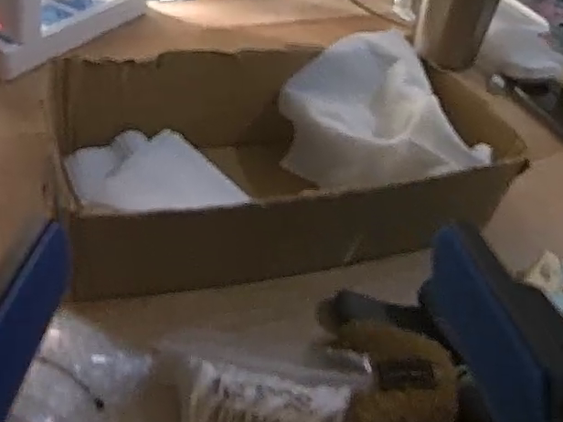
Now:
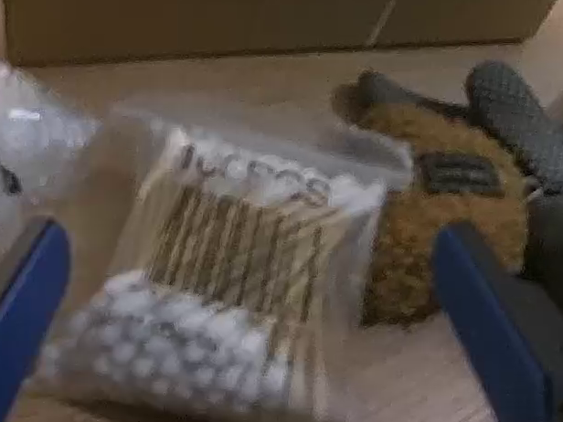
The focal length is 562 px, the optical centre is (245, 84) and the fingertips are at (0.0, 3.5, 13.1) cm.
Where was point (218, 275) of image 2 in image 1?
out of view
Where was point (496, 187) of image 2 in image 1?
[432, 381]
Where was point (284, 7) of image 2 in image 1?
[277, 253]
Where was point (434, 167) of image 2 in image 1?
[386, 371]
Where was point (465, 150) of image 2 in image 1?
[410, 355]
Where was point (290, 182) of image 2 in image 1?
[284, 396]
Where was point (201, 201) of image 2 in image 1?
[228, 413]
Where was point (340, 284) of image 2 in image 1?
out of view
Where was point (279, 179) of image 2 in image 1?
[277, 395]
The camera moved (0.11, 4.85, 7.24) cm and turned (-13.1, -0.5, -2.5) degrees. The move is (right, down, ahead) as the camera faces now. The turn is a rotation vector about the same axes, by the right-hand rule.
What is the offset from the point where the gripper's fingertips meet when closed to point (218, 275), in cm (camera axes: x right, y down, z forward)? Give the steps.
In image 1: out of view, so can't triangulate
Depth ~ 11.6 cm
Right of the camera ~ -0.6 cm
Down from the camera ~ 4.1 cm
From the fingertips = (right, down, depth) - fingertips = (-0.6, 4.1, 11.6) - (0.0, 3.5, 13.1) = (-0.6, 0.6, -1.5) cm
If I closed now, would that point be between the fingertips? yes
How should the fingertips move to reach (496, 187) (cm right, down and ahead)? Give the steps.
In image 1: (432, 381)
Lens distortion: too large to triangulate
Depth ~ 15.5 cm
Right of the camera ~ 7.5 cm
Down from the camera ~ 3.1 cm
From the fingertips = (right, down, depth) - fingertips = (7.5, 3.1, 15.5) - (0.0, 3.5, 13.1) = (7.5, -0.4, 2.4) cm
If I closed now, would that point be between the fingertips? no
